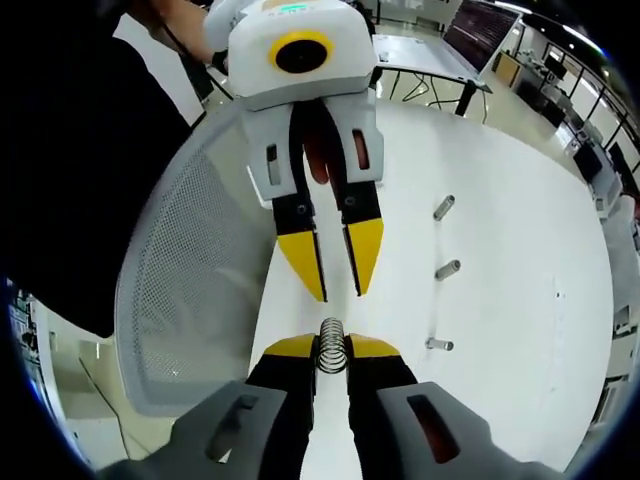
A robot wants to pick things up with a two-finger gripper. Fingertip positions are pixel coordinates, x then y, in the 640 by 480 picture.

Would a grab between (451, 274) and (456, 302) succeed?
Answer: No

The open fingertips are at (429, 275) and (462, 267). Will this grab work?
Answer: Yes

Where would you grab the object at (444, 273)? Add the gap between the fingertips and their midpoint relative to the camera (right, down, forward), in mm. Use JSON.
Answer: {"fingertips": [[432, 255], [459, 287]], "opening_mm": 59, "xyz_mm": [161, 36, 255]}

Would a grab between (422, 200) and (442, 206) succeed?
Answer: No

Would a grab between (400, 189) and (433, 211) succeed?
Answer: No

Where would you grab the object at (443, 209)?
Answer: [[433, 205], [452, 213]]

